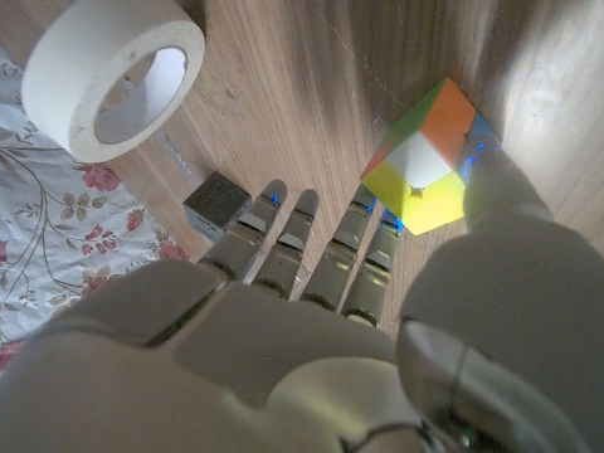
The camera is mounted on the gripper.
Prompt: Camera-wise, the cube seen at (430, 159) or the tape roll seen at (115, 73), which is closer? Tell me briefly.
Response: Looks like the cube.

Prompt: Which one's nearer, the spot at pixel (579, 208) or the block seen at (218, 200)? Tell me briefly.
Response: The spot at pixel (579, 208) is nearer.

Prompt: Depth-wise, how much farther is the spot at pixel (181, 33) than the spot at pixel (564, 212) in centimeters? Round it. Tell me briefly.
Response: 4 cm behind.

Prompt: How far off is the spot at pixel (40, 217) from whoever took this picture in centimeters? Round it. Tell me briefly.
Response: Its depth is about 50 cm.

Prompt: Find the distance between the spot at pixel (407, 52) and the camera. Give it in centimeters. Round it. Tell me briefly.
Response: Roughly 15 cm from the viewpoint.

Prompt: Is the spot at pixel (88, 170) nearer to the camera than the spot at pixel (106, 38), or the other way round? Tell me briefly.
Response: The spot at pixel (106, 38), it seems.

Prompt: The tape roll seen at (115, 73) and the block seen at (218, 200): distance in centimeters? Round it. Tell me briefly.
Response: 18 cm

